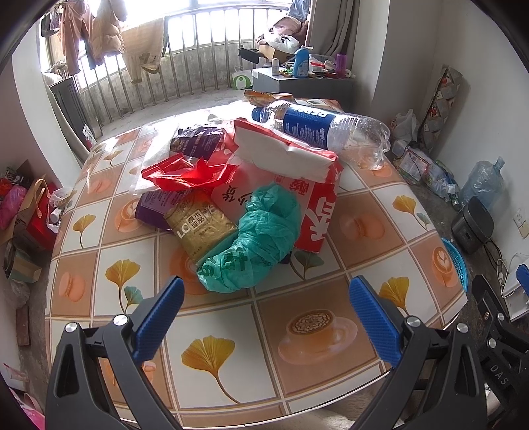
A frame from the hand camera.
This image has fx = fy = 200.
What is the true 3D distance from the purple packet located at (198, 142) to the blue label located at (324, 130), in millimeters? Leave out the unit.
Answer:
166
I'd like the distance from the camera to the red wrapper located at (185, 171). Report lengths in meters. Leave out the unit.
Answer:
0.212
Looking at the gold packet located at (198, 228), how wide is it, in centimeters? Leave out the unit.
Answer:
4.9
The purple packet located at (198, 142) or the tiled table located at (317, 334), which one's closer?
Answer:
tiled table
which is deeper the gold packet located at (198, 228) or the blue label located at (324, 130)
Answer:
blue label
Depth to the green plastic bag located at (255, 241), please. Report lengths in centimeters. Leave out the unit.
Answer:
15.7
